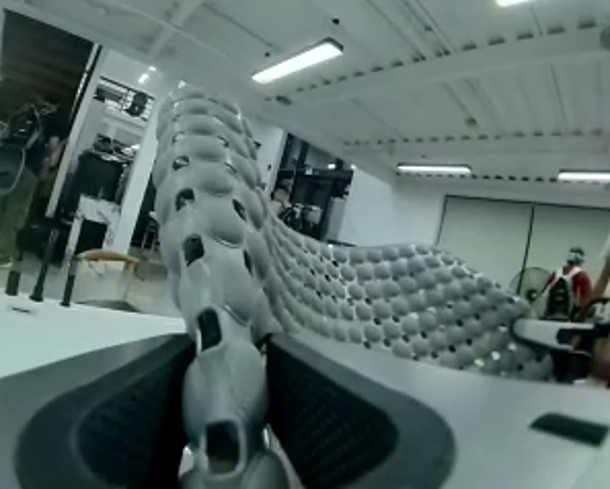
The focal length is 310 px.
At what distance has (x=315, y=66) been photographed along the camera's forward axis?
9.998 ft

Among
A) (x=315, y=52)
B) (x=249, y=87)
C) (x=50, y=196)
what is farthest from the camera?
(x=249, y=87)

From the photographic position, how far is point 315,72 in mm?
3177

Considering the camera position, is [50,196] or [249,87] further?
[249,87]

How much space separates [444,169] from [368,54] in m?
2.493

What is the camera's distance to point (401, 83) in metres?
2.721

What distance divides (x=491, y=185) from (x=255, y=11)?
196.11 inches

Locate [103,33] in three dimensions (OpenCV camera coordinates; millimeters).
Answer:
(-2257, -2414, 2526)

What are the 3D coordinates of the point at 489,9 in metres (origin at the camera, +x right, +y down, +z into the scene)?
(1.405, -1.527, 1.723)

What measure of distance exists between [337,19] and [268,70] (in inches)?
33.44

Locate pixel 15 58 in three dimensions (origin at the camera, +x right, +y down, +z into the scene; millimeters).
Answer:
(-3718, -2332, 2410)

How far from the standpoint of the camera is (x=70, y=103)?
10.476 feet

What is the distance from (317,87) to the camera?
3503 mm

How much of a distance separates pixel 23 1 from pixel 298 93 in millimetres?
3548

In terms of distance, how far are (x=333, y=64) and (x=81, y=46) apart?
3295 millimetres

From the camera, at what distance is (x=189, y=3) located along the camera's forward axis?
76.72 inches

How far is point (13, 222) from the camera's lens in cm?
187.7

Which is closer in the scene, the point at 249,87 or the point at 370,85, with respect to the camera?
the point at 370,85

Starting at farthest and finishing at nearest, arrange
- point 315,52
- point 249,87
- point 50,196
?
point 249,87
point 50,196
point 315,52

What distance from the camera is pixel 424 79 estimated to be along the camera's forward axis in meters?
2.558

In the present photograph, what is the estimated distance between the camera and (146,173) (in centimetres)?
322.9

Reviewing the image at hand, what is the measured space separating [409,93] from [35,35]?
472.3 centimetres

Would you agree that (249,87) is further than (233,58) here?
Yes
